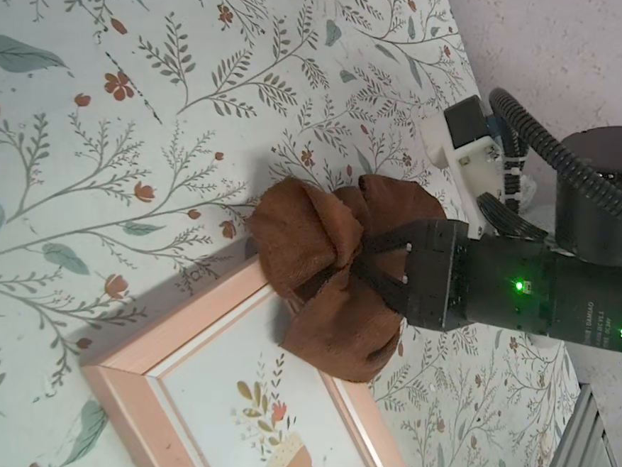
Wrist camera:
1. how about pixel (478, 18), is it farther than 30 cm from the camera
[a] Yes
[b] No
a
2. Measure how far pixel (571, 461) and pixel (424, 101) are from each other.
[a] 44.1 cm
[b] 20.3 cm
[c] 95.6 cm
a
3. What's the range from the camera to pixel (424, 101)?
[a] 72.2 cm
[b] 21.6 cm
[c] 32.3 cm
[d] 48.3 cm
d
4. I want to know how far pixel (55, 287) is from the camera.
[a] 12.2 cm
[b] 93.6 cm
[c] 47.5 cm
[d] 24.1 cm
d
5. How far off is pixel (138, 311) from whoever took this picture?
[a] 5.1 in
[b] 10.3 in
b
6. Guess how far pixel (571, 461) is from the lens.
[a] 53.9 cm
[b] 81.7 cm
a
